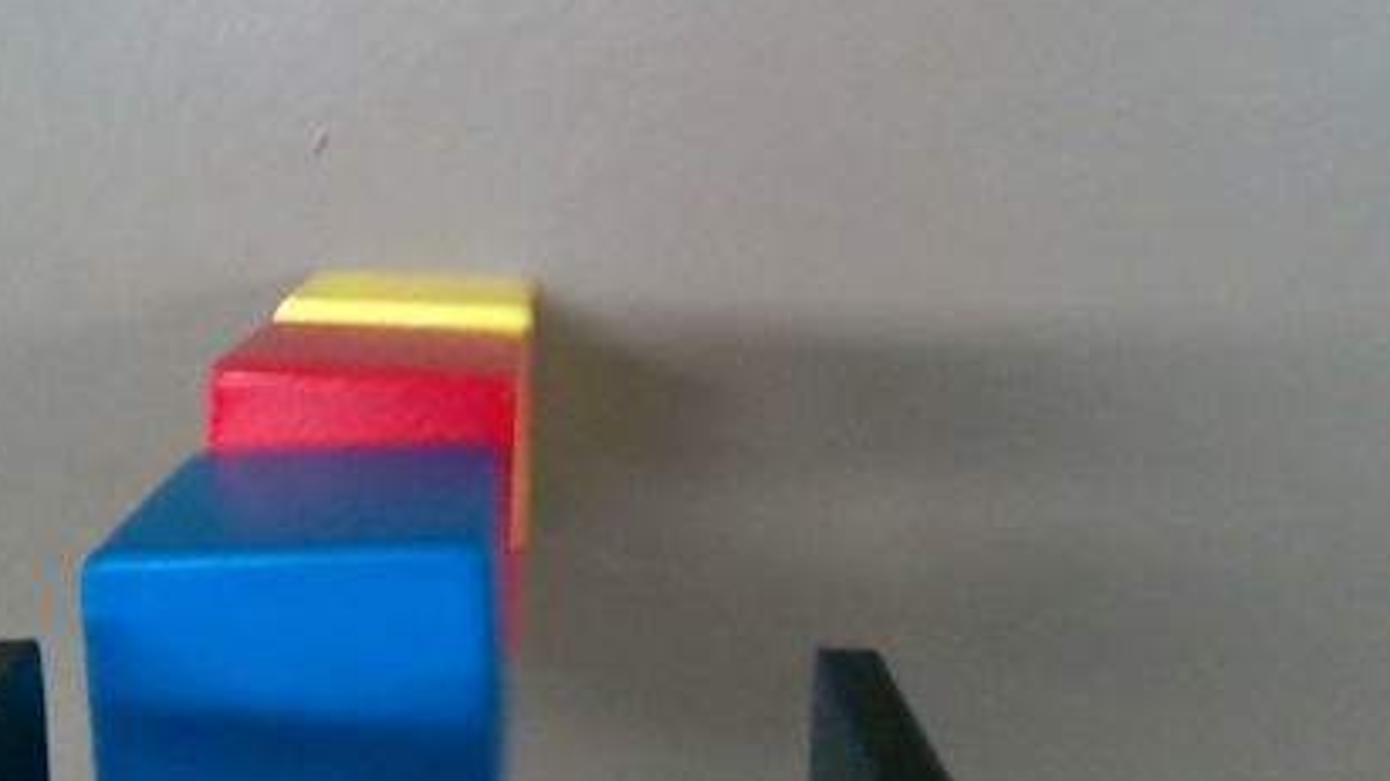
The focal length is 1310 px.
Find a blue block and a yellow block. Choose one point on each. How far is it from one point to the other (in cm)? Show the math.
Blue block: at (292, 610), depth ≈ 14.8 cm
Yellow block: at (336, 295), depth ≈ 27.0 cm
Gap in the image plane ≈ 3.0 cm
Depth gap = 27.0 - 14.8 = 12.2 cm
Total distance = √(gap in the image plane² + depth gap²) = √(3.0² + 12.2²) = 12.6 cm
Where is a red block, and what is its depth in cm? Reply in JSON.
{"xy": [292, 387], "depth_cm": 20.6}
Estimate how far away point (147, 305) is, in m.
0.301
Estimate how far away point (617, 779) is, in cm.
30.7
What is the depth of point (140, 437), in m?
0.303
